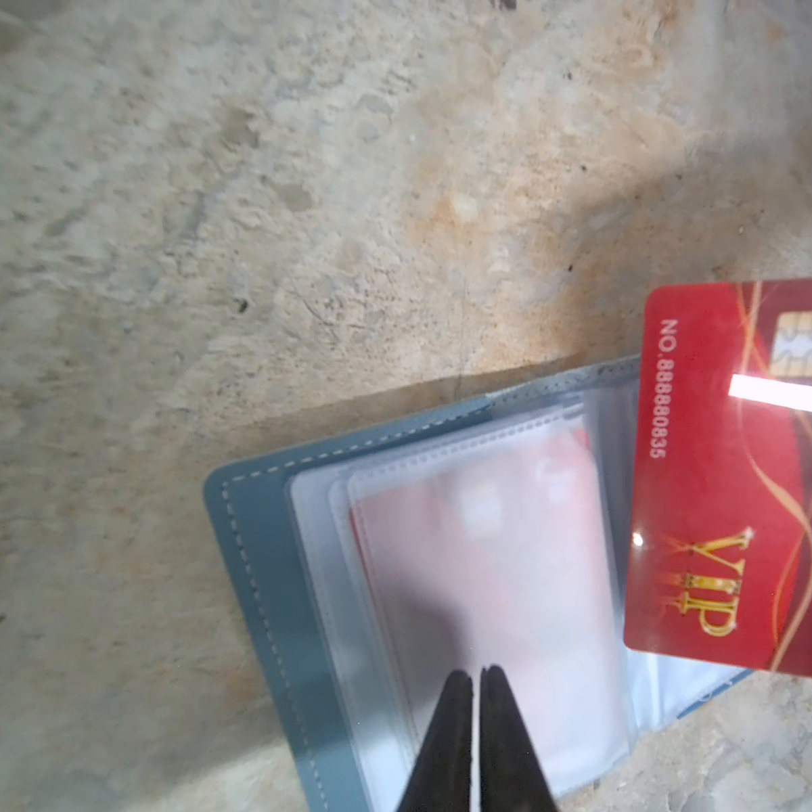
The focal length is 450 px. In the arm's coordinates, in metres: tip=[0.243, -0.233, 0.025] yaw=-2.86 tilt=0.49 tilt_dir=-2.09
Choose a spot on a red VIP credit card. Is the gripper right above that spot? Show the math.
Red VIP credit card: at (782, 478)
Going straight down, the gripper lands at: (455, 669)
Offset right in the picture: about 0.060 m
Offset up in the picture: about 0.042 m
Picture right, in the arm's axes = (cos(yaw), sin(yaw)) = (cos(-2.86), sin(-2.86)) = (-0.961, -0.278)
Picture up, in the arm's axes = (-sin(yaw), cos(yaw)) = (0.278, -0.961)
Move = offset right * picture right + offset up * picture up = 0.060 * (-0.961, -0.278) + 0.042 * (0.278, -0.961) = (-0.046, -0.057) m
New position = tip + move = (0.243, -0.233) + (-0.046, -0.057) = (0.197, -0.290) m
Distance to move = sqrt((-0.046)^2 + (-0.057)^2) = 0.073 m
Lined up (within 0.02 m)? 0.073 >= 0.02, so no
